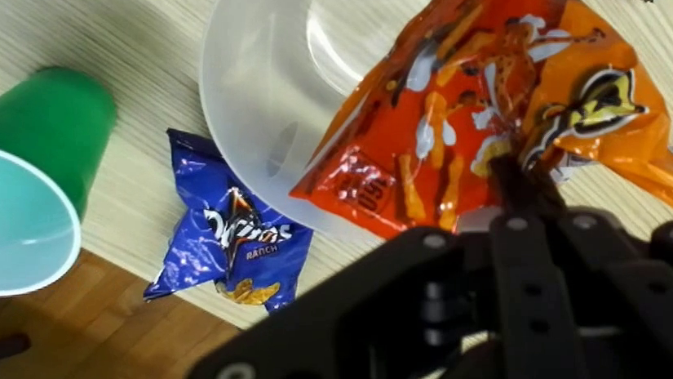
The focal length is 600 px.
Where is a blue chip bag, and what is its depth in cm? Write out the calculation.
Pixel: (238, 247)
Edge pixels: (183, 218), (311, 237)
Apparent size = sqrt((311 - 183)**2 + (237 - 218)**2) = 129 px
Physical size ~ 8.9 cm
Depth = focal length * physical size / apparent size = 600 * 8.9 / 129 = 41.4 cm
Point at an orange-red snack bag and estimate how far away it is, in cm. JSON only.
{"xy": [506, 77], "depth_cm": 16.2}
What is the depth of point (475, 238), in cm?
12.9
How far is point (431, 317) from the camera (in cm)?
11.8
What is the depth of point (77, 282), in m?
1.38
